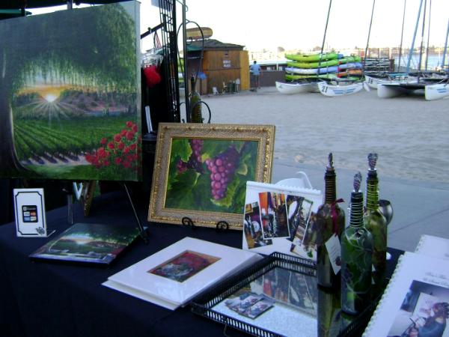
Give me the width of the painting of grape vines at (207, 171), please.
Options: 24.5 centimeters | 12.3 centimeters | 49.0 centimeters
49.0 centimeters
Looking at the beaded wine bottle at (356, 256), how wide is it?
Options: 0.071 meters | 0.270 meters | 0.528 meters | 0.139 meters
0.071 meters
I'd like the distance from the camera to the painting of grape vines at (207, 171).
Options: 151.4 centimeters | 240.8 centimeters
240.8 centimeters
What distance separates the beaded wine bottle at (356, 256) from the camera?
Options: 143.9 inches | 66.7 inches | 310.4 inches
66.7 inches
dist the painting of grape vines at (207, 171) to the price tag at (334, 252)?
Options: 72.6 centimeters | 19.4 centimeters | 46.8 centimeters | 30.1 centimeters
72.6 centimeters
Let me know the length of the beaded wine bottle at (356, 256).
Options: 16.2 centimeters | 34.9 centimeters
34.9 centimeters
